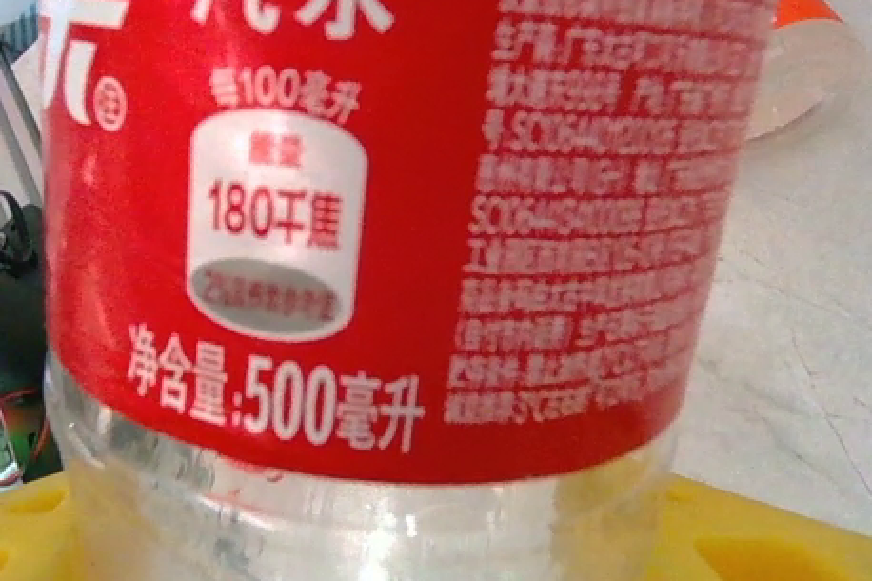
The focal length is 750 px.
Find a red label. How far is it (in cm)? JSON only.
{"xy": [404, 33], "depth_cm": 4.9}
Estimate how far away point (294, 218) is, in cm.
5.1
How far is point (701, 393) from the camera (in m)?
0.268
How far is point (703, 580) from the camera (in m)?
0.062
